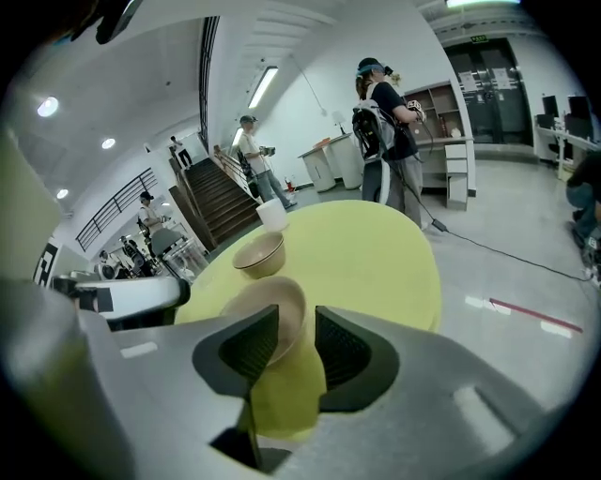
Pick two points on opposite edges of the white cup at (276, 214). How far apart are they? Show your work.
True size ~ 8.1 cm
Edges: (262, 222), (285, 210)
Size in the image = sqrt((285 - 262)**2 + (222 - 210)**2) = 26 px
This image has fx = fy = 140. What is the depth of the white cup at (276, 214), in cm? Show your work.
Depth = focal length * true size / size in the image = 140 * 8.1 / 26 = 43.6 cm
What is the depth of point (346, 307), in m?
0.16
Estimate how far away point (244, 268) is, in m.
0.24
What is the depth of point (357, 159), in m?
1.80
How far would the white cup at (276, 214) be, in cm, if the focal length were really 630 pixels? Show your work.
Depth = focal length * true size / size in the image = 630 * 8.1 / 26 = 196.3 cm
